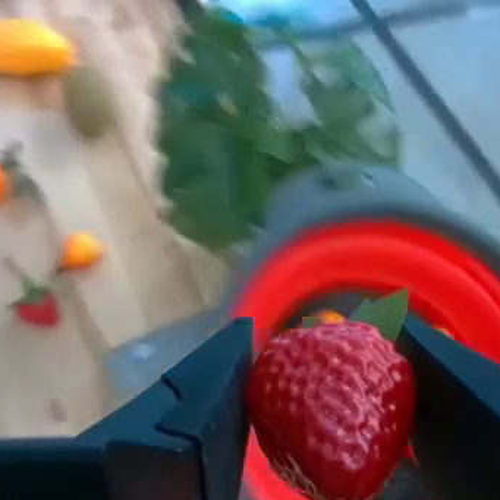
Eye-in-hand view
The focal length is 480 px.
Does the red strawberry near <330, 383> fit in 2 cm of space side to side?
no
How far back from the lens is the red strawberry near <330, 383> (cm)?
8.4 cm
